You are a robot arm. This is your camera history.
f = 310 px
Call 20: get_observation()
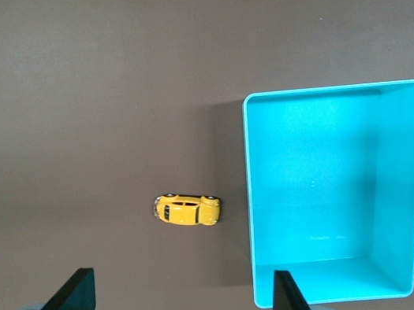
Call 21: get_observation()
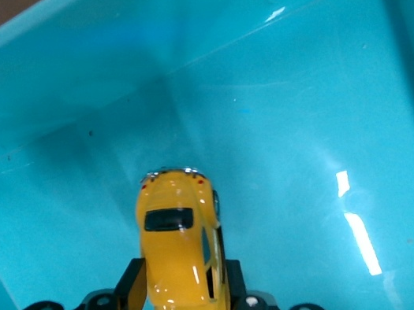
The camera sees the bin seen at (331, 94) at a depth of 17 cm.
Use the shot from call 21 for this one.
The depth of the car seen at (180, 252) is 14 cm.
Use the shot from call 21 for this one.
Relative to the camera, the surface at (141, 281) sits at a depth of 15 cm.
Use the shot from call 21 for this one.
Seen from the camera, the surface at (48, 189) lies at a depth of 20 cm.
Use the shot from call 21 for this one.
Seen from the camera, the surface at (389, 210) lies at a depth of 17 cm.
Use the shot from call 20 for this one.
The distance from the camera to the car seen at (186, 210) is 49 cm.
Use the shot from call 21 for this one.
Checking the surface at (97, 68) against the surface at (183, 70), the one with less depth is the surface at (97, 68).
